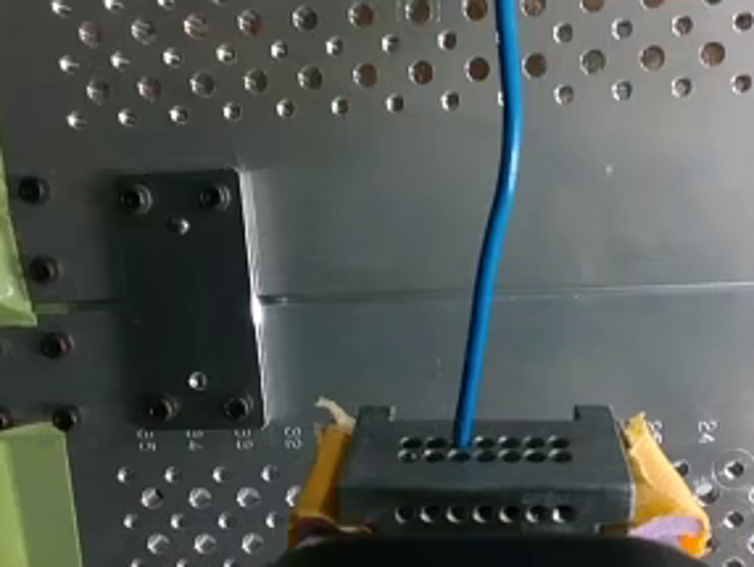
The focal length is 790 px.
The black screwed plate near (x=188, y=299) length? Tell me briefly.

9.7 centimetres.

